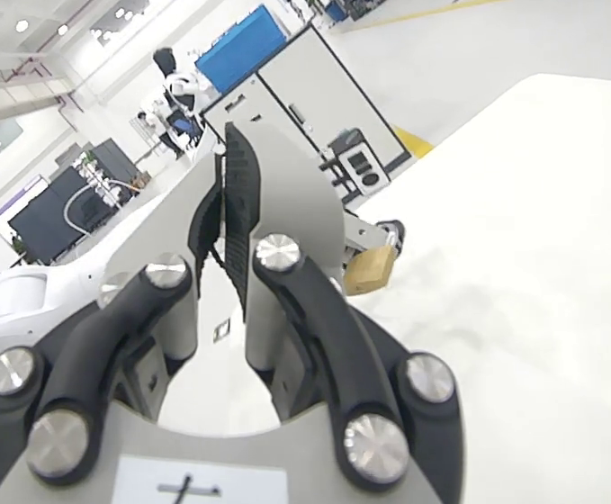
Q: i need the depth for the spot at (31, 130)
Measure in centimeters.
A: It's 482.9 centimeters away.
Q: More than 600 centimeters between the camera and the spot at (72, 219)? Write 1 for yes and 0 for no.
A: 0
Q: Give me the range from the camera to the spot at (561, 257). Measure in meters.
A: Somewhere near 0.422 meters.
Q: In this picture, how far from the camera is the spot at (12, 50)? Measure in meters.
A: 4.733 meters.
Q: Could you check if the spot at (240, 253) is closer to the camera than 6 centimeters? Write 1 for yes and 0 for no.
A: 0
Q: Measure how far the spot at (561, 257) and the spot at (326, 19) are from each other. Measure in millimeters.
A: Somewhere around 6244 millimeters.
